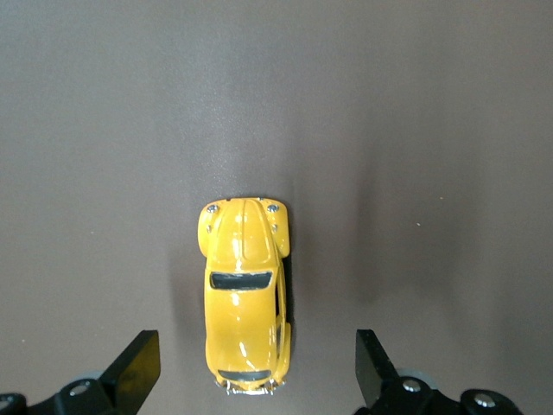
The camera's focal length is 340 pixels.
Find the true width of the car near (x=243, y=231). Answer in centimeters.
4 centimeters
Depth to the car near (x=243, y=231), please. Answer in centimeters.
15 centimeters
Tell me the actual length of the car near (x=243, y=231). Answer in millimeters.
98 millimeters
